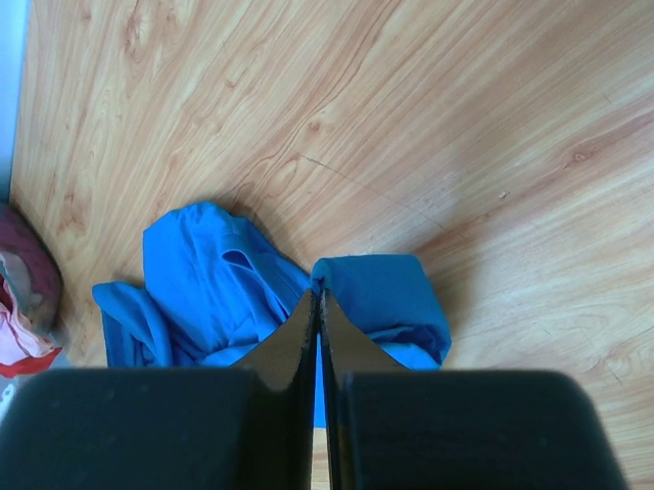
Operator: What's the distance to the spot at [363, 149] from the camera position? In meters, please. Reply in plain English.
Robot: In this image, the depth of the spot at [363, 149] is roughly 0.257m.
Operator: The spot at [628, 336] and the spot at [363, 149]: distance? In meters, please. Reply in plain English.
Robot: Taking depth into account, the spot at [628, 336] and the spot at [363, 149] are 0.181m apart.
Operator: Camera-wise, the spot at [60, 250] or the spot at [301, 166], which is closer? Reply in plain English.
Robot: Between the spot at [60, 250] and the spot at [301, 166], the one that comes first in depth is the spot at [301, 166].
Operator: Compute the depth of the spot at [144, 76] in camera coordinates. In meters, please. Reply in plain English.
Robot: Measured from the camera, the spot at [144, 76] is 0.355m away.
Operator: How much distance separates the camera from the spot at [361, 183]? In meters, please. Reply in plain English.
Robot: The spot at [361, 183] is at a depth of 0.266m.
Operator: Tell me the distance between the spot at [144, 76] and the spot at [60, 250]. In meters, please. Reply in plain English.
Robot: Taking depth into account, the spot at [144, 76] and the spot at [60, 250] are 0.411m apart.
